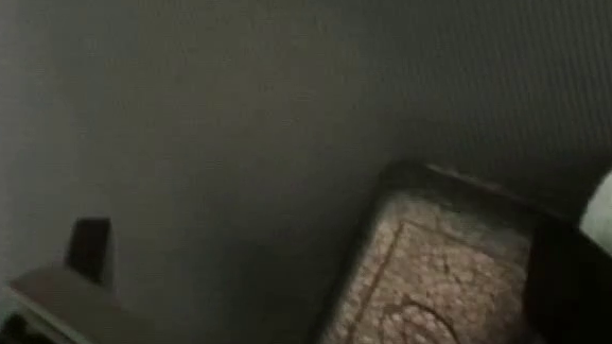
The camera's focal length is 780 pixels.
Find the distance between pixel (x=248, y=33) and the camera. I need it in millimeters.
~216 mm

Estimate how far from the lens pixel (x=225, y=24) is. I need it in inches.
~8.5 in

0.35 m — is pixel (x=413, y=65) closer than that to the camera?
Yep

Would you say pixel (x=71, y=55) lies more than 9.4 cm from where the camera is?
Yep

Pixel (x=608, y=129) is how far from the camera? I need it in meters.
~0.216 m

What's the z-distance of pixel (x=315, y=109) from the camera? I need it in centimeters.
~22.1 cm

